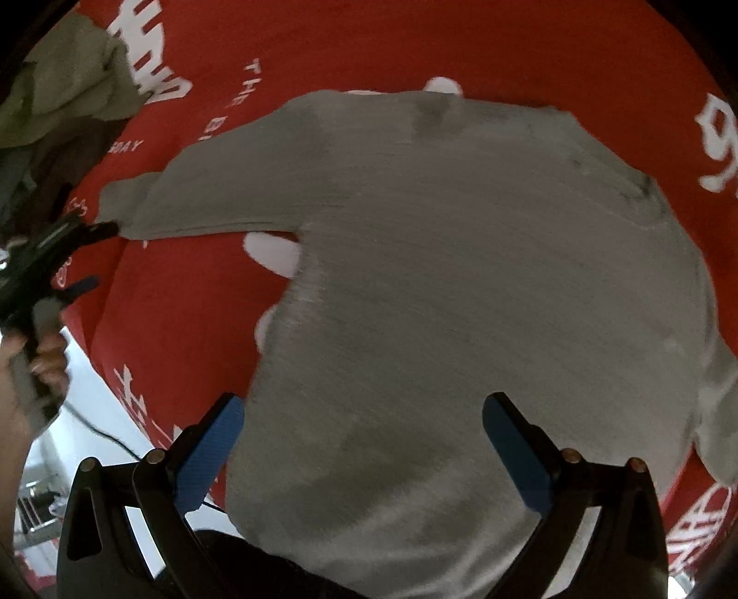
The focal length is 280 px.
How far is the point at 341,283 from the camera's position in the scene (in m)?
0.18

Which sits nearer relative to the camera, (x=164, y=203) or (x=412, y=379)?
(x=412, y=379)

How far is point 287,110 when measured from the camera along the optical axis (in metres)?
0.22

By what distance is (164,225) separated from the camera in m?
0.24

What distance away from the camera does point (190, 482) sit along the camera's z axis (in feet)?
0.22

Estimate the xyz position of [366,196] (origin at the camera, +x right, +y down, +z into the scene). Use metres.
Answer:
(0.003, -0.084, 0.192)

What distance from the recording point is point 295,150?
212 millimetres

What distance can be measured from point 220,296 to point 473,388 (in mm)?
201

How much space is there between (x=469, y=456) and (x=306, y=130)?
0.933 ft

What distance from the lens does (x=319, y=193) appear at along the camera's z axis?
0.656ft

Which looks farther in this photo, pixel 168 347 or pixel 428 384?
pixel 168 347

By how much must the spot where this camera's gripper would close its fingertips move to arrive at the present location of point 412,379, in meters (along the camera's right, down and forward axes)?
(0.029, 0.004, 0.039)

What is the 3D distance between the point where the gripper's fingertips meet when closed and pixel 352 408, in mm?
49

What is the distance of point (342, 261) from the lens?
0.19m

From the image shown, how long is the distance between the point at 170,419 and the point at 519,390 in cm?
30.1

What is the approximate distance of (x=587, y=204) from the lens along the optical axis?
0.17 meters

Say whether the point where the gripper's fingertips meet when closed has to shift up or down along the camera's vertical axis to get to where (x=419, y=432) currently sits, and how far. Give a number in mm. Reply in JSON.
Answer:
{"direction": "down", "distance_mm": 37}

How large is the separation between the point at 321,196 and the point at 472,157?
12.2 cm

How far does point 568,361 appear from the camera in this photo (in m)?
0.15

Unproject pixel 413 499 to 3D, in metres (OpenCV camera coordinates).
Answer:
(0.033, 0.121, 0.155)

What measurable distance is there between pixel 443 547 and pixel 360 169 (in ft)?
0.94

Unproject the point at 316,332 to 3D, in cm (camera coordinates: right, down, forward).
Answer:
(-3.0, 1.2, 18.2)

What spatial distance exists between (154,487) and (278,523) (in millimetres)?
165

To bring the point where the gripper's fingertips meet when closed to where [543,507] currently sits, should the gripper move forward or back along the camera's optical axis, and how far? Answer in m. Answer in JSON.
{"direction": "back", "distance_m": 0.073}
